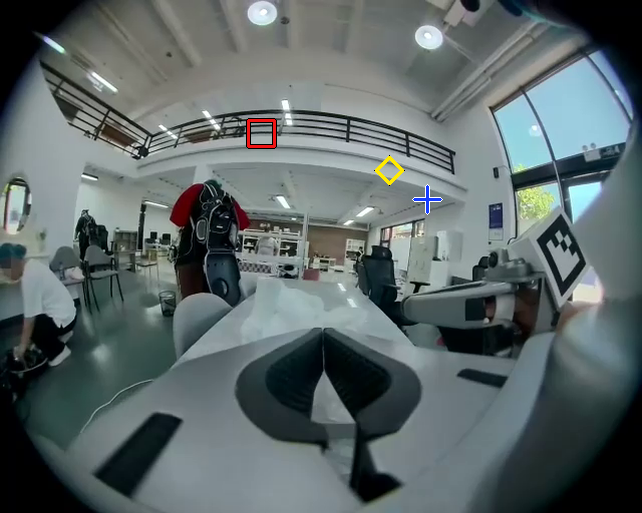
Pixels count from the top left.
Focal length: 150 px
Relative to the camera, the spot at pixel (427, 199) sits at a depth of 11 feet.
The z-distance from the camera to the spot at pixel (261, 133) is 8 feet.
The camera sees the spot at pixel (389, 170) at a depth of 8 feet.
